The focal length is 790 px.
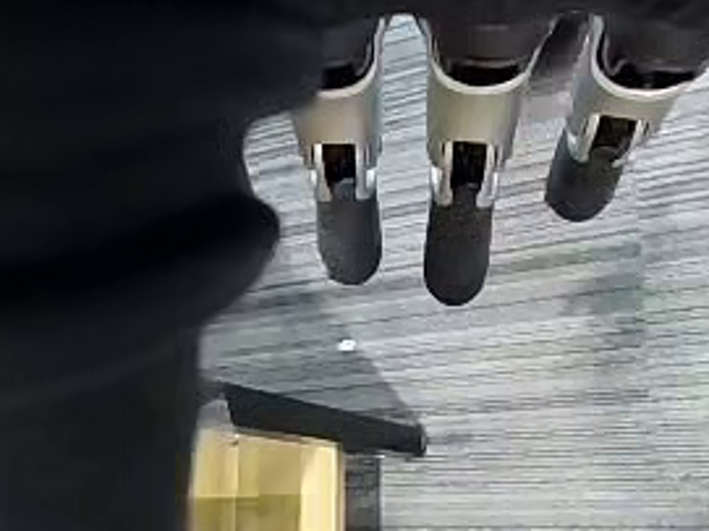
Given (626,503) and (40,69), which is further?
(626,503)

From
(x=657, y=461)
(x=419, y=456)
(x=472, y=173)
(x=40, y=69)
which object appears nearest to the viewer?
(x=40, y=69)

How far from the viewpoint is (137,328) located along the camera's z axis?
0.214 ft

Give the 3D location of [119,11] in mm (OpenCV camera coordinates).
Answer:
(-16, -17, 56)

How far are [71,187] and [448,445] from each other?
22.91 inches

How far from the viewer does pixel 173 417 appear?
75 millimetres

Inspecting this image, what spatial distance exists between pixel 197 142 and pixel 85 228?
1.1 cm

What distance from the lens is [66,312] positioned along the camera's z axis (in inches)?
2.43

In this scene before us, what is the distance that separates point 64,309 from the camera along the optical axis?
6.2 centimetres

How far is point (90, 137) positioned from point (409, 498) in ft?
1.96

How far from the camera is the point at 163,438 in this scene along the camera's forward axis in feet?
0.24

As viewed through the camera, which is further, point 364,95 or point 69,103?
point 364,95

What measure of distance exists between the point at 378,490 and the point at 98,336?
60.0cm

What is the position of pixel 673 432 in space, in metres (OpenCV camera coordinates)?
(0.224, 0.118, 0.535)

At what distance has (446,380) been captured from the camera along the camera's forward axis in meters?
0.63

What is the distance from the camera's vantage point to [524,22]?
87 millimetres

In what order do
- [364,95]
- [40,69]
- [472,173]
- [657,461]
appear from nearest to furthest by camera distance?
1. [40,69]
2. [364,95]
3. [472,173]
4. [657,461]

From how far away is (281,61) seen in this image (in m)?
0.07

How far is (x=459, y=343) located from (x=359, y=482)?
142 millimetres

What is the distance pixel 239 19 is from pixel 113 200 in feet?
0.06

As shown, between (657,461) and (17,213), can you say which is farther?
(657,461)

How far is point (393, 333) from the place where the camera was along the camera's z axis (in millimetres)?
663

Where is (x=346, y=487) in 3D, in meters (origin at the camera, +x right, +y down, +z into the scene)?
(-0.007, 0.186, 0.648)
